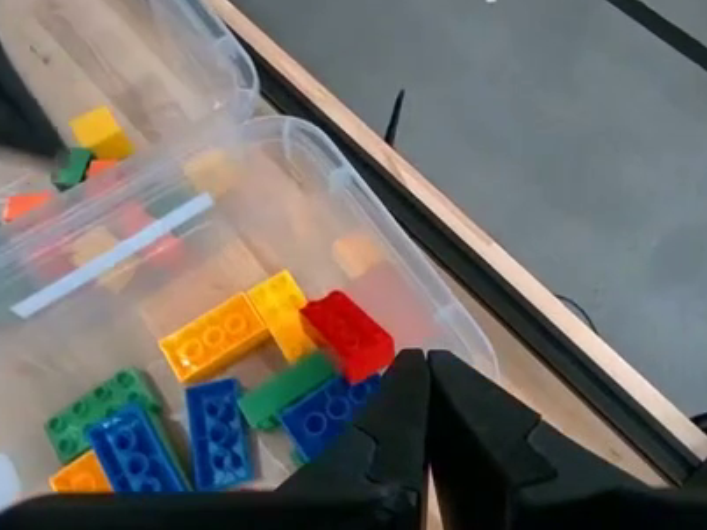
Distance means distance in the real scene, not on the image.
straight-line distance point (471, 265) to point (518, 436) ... 347 millimeters.
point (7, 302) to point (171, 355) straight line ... 139 millimeters.
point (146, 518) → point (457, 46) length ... 1713 millimeters.
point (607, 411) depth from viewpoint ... 370 millimeters.
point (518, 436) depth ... 69 millimeters.
